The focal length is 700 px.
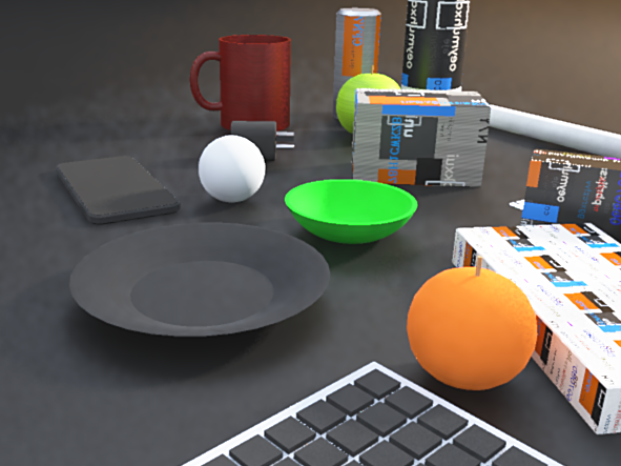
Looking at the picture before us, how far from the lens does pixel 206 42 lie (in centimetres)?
154.2

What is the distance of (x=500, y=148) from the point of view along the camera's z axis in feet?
2.60

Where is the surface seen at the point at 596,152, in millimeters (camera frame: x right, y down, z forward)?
(305, -87, 768)

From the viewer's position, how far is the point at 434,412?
317mm

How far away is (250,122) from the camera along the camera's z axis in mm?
718

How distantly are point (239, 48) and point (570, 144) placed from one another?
1.258ft

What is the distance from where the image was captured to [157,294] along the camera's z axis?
44.1 centimetres

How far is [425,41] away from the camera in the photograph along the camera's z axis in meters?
0.87

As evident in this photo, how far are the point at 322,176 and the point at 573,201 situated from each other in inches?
9.62

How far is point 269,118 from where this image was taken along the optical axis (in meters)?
0.83

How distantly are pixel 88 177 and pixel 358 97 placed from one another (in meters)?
0.26

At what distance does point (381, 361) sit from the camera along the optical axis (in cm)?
38.6

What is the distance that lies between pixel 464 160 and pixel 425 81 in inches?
10.19

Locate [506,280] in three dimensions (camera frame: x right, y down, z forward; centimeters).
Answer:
(9.8, 2.4, 35.5)

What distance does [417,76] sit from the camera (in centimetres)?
88.6

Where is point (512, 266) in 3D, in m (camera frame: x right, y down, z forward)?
(0.124, 0.021, 0.440)
